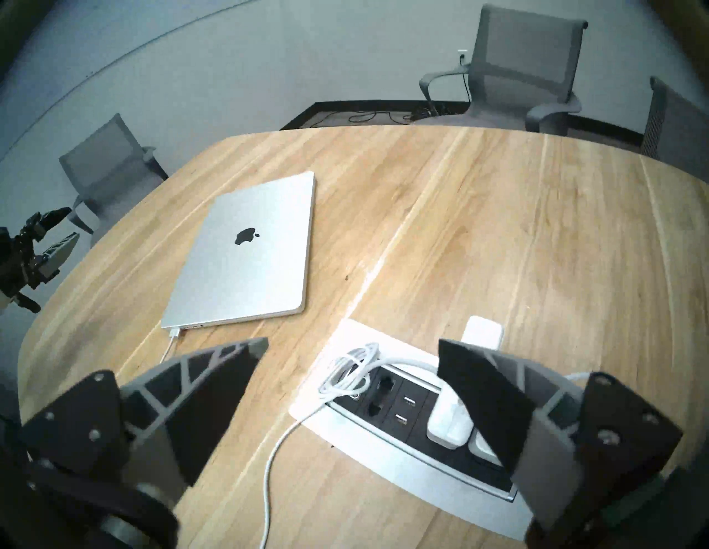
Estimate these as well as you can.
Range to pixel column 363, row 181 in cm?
49.2
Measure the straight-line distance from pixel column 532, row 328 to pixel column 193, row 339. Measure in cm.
41.5
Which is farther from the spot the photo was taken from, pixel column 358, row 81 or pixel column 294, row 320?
pixel column 358, row 81
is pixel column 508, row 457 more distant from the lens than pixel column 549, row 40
No.
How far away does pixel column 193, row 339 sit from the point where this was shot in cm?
35.1
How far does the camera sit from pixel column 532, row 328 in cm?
26.1
